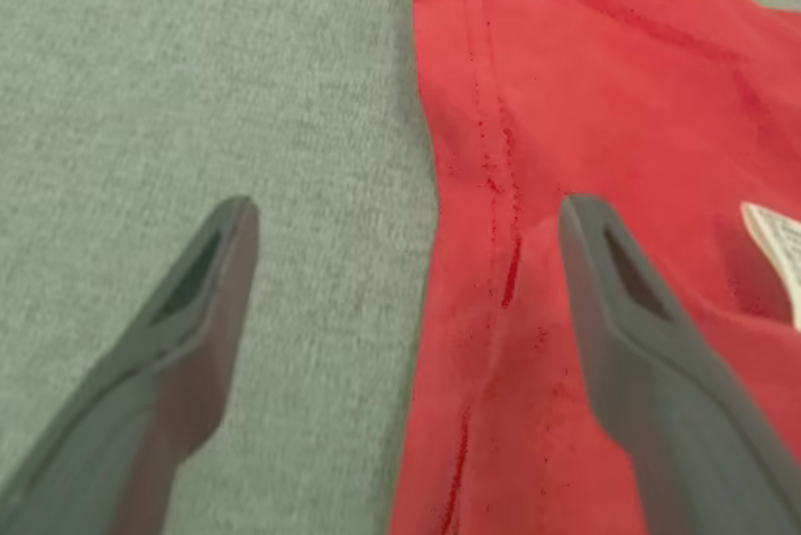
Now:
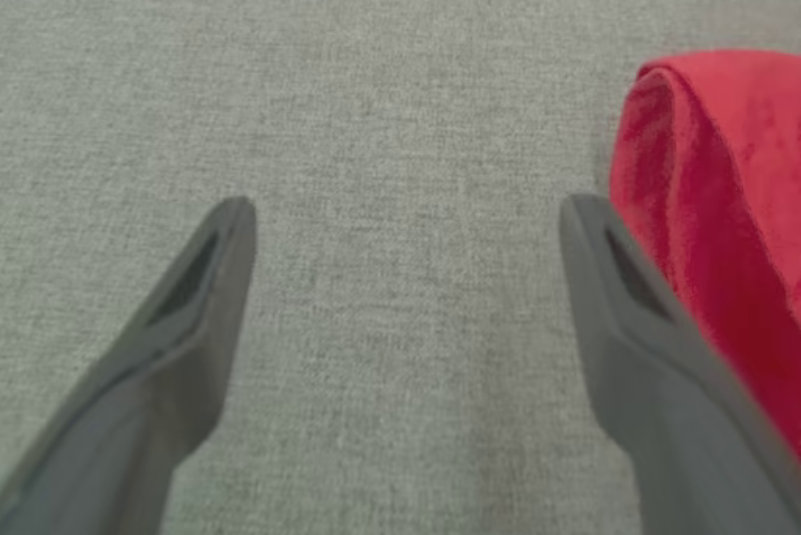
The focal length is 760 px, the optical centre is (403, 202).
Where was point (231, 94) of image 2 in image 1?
[273, 69]
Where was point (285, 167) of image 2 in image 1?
[332, 165]
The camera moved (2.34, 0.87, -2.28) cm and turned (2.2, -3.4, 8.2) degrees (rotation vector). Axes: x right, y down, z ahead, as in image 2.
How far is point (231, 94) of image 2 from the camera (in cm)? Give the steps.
Same point in image 1: (273, 69)
Lens distortion: small
With the camera's turn undone = (273, 69) rotated by (-2.2, 3.4, -8.2) degrees = (304, 116)
Disparity in x = 304 − 231 = 73 px
Pixels from centre = 304 − 403 = -99 px
Depth = (focal length × move right − pixels from centre × move ahead) ÷ disparity = (760 × 2.34 − (-99) × (-2.28)) ÷ 73 = (1778.4 − 225.72) ÷ 73 = 1552.68 ÷ 73 = 21.3 cm
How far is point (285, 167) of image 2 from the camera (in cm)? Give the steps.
Same point in image 1: (332, 165)
Lens distortion: small
With the camera's turn undone = (332, 165) rotated by (-2.2, 3.4, -8.2) degrees = (375, 201)
Disparity in x = 375 − 285 = 90 px
Pixels from centre = 375 − 403 = -28 px
Depth = (focal length × move right − pixels from centre × move ahead) ÷ disparity = (760 × 2.34 − (-28) × (-2.28)) ÷ 90 = (1778.4 − 63.84) ÷ 90 = 1714.56 ÷ 90 = 19.1 cm
